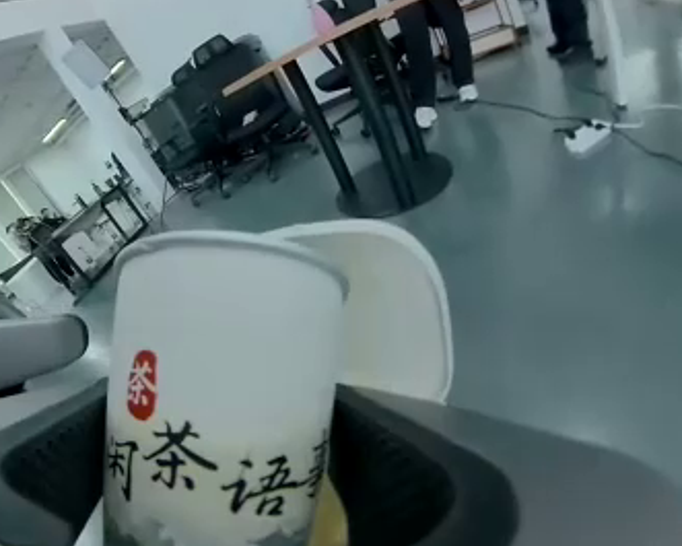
the point at (400, 303) or the point at (29, 281) nearer to camera
point at (400, 303)
If I'm looking through this camera, how far away is the paper cup at (217, 439)? I need it in feet. Leave out the unit.
0.2
Range to the point at (402, 104)? I need it in feet. Leave out the unit.
4.5
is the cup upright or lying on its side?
it's upright.
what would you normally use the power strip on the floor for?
it's for plugging in several electrical devices at once.
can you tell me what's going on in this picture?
a gripper's dark jaws are around a white cup with chinese writing, with a white container behind it and an office-like room with a table, chairs and people's legs in the background.
Range to the point at (240, 122)? I need it in feet. Leave out the unit.
7.3
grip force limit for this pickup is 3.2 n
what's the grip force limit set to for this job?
it's set to 3.2 n.
